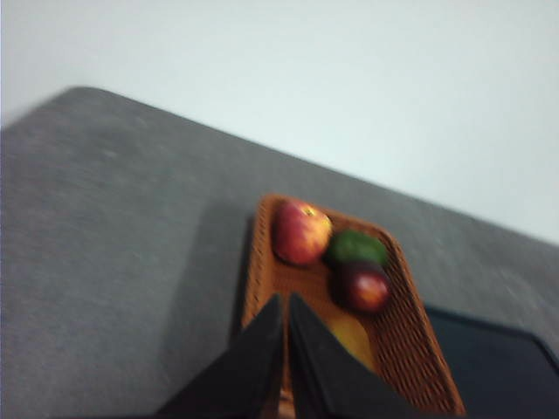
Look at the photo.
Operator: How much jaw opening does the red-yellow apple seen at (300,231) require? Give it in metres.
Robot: It measures about 0.070m.
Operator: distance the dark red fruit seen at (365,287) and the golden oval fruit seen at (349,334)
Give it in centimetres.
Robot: Roughly 8.0cm.
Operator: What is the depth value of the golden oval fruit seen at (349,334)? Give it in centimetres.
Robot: The depth is 35.8cm.
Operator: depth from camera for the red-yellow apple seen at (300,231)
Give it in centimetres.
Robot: 45.0cm or so.
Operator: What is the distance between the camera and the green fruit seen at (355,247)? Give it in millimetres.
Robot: Approximately 484mm.
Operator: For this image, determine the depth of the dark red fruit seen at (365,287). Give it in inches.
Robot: Its depth is about 16.8in.
